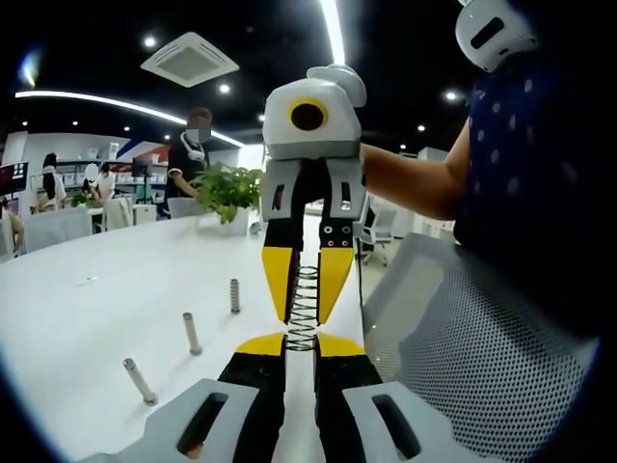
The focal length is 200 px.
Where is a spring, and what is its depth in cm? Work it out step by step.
Position in the image: (303, 317)
Edge pixels: (291, 307), (316, 309)
Size in the image = √((316 - 291)² + (309 - 307)²) = 25 px
True size ≈ 1.5 cm
Distance from the camera = focal length · true size / size in the image = 200 · 1.5 / 25 = 12.0 cm
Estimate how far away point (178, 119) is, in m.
2.883
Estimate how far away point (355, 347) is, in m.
0.086
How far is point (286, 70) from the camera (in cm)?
224.5
